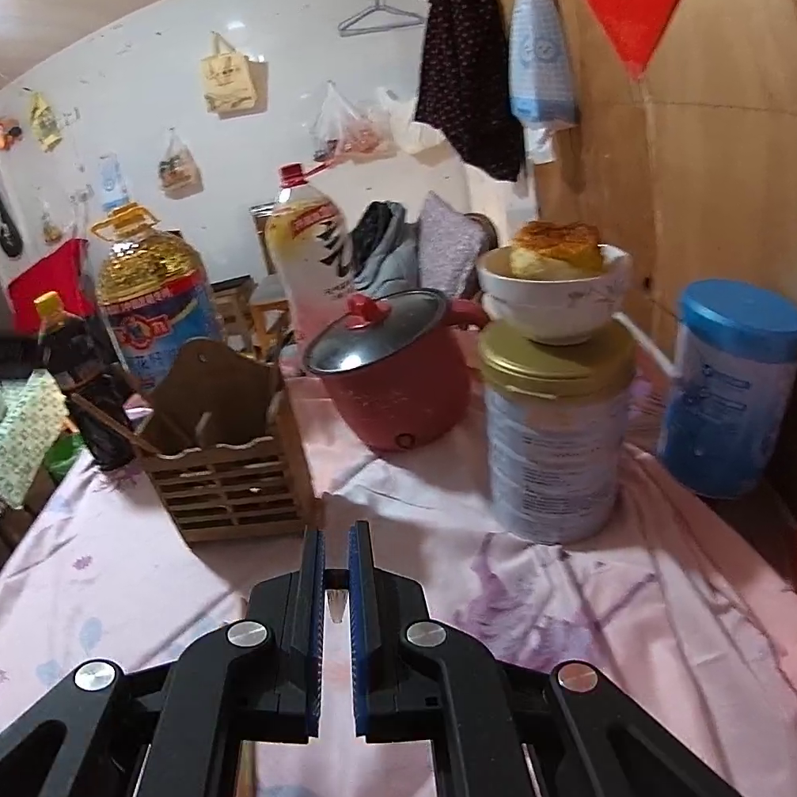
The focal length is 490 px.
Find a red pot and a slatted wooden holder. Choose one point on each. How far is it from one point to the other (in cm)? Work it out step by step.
Red pot: at (392, 368), depth ≈ 46.5 cm
Slatted wooden holder: at (229, 471), depth ≈ 43.1 cm
Gap in the image plane ≈ 17.8 cm
Depth gap = 46.5 − 43.1 = 3.4 cm
Total distance = √(gap in the image plane² + depth gap²) = √(17.8² + 3.4²) = 18.1 cm
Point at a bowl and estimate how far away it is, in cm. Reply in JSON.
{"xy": [545, 310], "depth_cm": 30.1}
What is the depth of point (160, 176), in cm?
235.9
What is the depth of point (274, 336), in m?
2.518
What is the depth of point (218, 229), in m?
2.537
